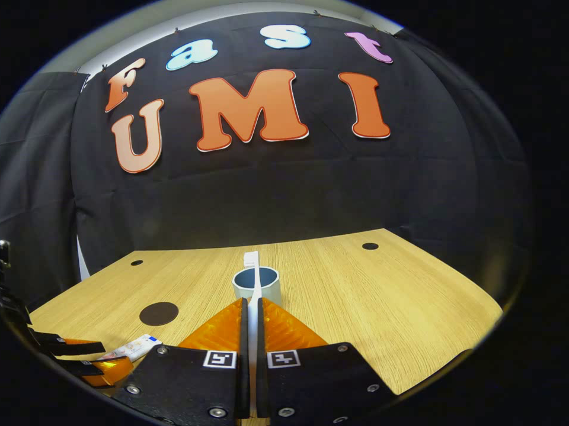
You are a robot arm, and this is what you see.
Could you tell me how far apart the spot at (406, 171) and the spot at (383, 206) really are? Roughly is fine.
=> 0.18 m
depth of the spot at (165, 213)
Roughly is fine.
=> 0.58 m
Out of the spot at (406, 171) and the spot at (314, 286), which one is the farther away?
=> The spot at (406, 171)
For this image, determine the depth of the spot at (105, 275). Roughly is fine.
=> 0.38 m
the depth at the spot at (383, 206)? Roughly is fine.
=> 0.61 m
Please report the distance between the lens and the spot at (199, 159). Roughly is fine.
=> 0.53 m
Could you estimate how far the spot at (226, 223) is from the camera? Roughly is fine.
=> 0.61 m
